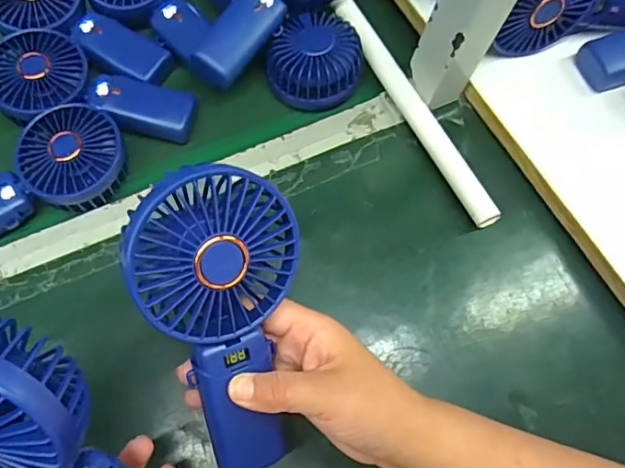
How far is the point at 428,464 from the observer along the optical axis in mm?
289

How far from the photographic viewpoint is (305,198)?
0.450 meters

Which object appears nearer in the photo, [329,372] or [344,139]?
[329,372]

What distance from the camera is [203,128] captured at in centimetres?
47.9

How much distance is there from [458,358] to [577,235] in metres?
0.144

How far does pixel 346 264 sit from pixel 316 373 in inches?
6.79

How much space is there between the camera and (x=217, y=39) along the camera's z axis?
1.522 ft

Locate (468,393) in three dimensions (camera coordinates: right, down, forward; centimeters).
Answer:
(11.6, 12.2, 41.1)

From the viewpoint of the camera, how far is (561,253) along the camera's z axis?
465 millimetres

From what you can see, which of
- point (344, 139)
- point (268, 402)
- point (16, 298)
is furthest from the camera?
point (344, 139)

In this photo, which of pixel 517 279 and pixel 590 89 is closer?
pixel 517 279

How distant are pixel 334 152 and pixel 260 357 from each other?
9.30 inches

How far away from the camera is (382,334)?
0.418 m

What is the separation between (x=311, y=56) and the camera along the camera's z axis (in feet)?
1.526

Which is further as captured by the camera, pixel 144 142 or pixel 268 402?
pixel 144 142

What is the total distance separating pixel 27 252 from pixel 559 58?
1.630 feet

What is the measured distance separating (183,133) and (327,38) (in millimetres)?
154

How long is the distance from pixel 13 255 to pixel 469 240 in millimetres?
380

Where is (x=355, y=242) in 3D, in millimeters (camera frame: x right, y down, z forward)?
(34, 8, 446)

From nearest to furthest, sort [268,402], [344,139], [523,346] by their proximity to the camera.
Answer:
1. [268,402]
2. [523,346]
3. [344,139]

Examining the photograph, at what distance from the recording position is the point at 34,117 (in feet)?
1.381

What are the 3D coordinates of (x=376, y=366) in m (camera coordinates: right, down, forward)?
(0.033, 0.072, 0.286)

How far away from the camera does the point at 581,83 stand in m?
0.510
